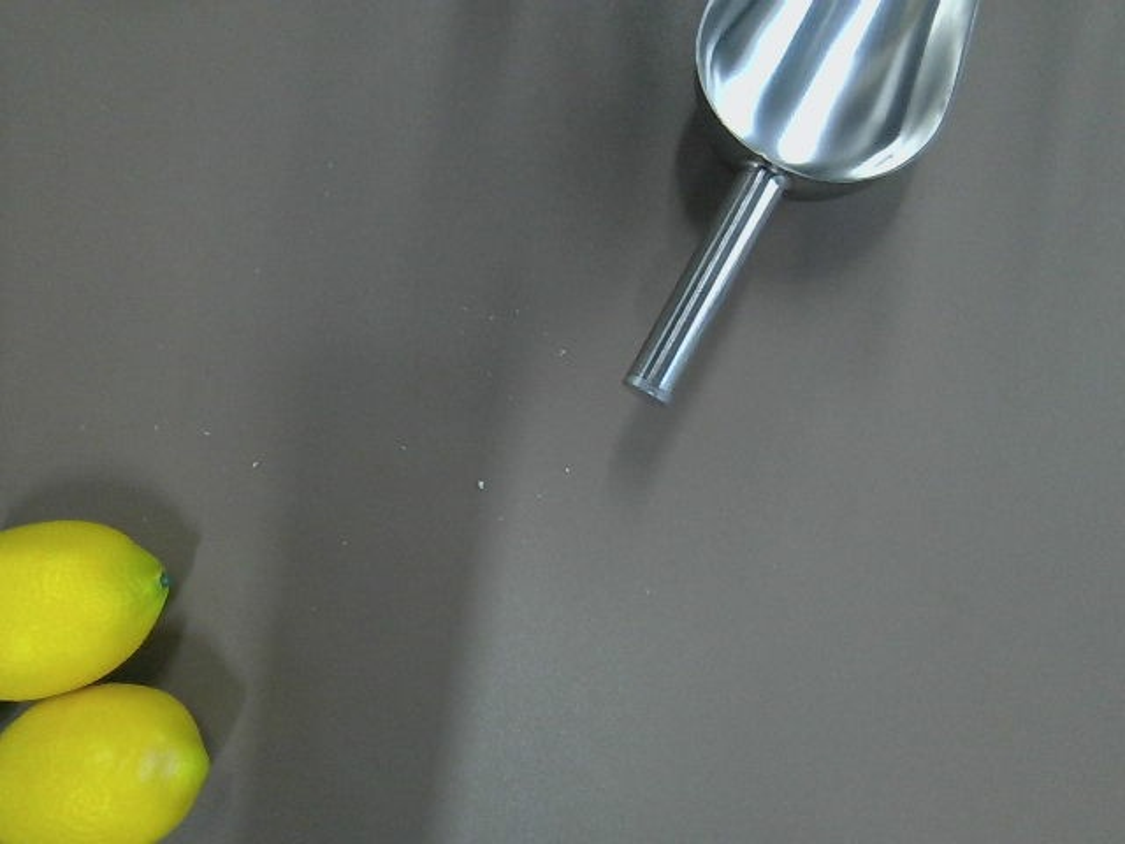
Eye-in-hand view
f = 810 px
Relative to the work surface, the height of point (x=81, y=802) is 60 millimetres.
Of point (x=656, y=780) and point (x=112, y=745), point (x=656, y=780) is lower.
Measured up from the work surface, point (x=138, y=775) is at 51 millimetres.
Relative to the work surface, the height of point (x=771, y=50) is 26 millimetres.
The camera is 345 millimetres above the work surface.
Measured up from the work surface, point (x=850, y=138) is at 26 millimetres.
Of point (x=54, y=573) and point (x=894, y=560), point (x=894, y=560) is lower.
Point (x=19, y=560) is 52 millimetres above the work surface.
